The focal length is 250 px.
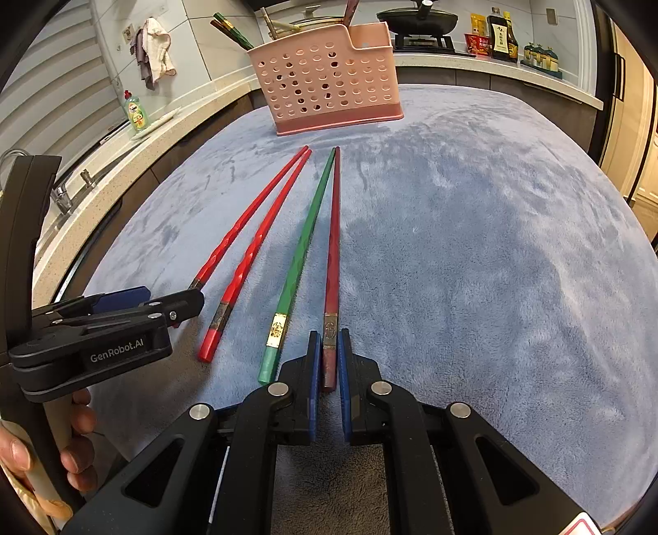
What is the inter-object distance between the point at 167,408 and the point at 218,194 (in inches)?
8.78

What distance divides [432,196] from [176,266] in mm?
219

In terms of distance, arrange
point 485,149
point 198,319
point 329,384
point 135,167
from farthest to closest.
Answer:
point 135,167, point 485,149, point 198,319, point 329,384

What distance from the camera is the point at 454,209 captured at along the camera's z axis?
0.524 ft

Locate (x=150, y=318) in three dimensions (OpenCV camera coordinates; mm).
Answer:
(-78, 18, 90)

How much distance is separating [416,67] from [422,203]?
70.5 centimetres

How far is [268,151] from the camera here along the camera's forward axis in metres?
0.29

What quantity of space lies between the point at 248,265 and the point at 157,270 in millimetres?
113

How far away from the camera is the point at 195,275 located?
0.574 feet

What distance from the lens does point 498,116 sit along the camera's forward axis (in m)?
0.26

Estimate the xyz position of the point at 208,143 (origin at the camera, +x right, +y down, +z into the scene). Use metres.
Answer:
(-0.253, -0.276, 0.430)

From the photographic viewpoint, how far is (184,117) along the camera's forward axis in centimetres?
44.3

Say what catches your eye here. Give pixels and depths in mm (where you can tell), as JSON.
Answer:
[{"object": "pink perforated utensil basket", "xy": [329, 78], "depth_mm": 247}, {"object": "stove", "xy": [423, 44]}]

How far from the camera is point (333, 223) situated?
0.573 feet

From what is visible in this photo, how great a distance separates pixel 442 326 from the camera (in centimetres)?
11.5

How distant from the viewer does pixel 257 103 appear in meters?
0.71

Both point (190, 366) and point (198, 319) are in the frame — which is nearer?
point (190, 366)

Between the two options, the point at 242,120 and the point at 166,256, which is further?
the point at 242,120
